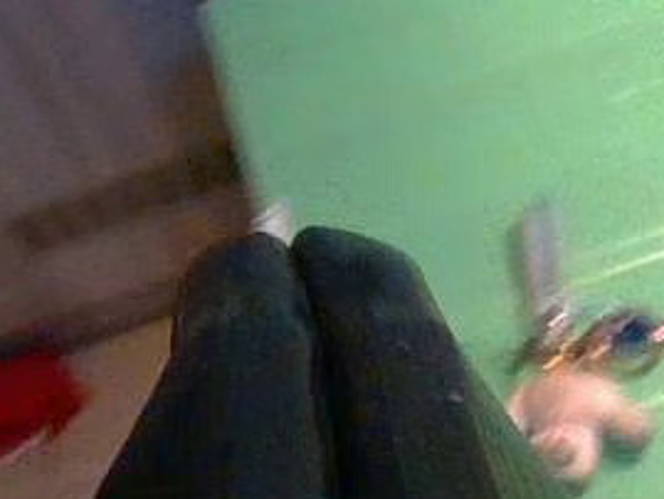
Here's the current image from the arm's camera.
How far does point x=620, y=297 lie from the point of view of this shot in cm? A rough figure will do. 38
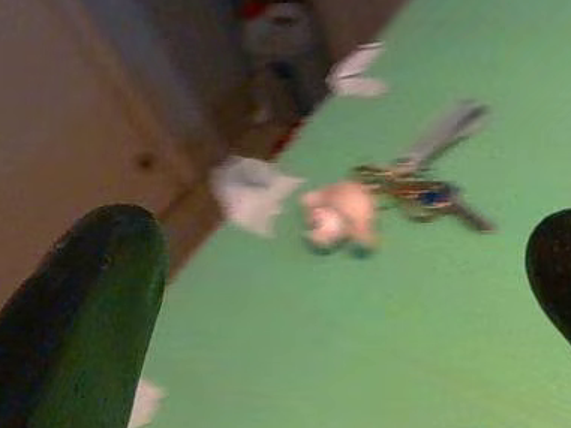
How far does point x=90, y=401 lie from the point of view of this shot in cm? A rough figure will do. 7
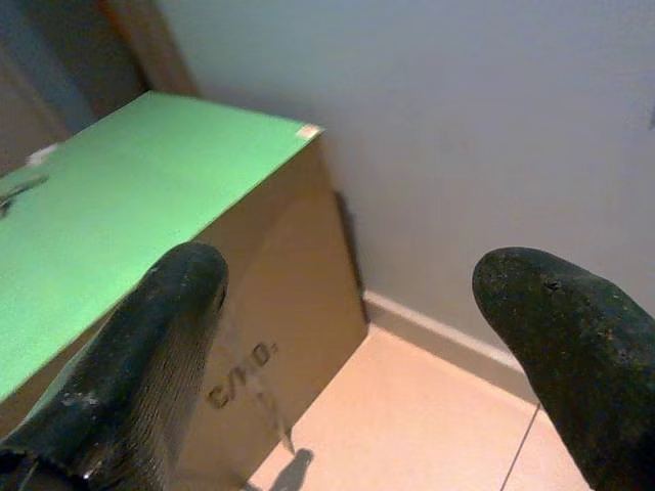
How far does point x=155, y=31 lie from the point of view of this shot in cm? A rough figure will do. 75
